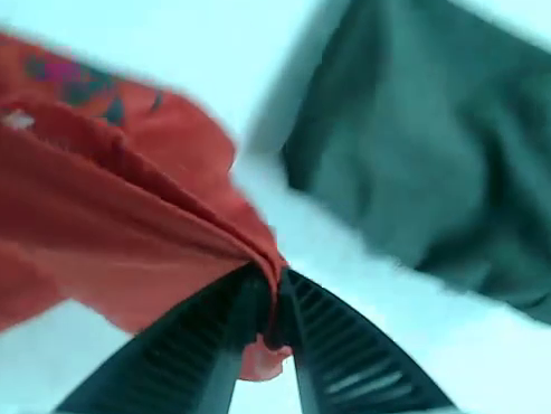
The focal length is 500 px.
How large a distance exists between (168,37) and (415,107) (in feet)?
0.422

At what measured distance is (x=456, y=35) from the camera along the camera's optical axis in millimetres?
271

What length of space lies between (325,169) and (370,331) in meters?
0.129

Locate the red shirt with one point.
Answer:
(75, 219)

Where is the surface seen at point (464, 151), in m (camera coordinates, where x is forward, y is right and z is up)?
(0.254, 0.097, 0.028)

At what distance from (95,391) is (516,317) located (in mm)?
274

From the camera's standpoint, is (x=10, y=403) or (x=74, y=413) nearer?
(x=74, y=413)

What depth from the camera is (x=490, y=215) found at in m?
0.255

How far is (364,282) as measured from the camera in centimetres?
27.3

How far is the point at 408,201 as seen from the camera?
9.57 inches

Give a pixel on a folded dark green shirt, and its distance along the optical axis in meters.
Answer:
[454, 162], 0.251 meters

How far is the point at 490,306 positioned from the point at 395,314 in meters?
0.062

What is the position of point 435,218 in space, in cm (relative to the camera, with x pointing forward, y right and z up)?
(24.8, 8.0, -0.6)

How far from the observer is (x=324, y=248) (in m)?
0.268

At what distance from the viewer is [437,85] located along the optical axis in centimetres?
25.7

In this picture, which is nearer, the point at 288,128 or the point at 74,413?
the point at 74,413

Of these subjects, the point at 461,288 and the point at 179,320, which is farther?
the point at 461,288

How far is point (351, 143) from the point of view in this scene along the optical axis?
233 mm

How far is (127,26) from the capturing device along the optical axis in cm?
25.3
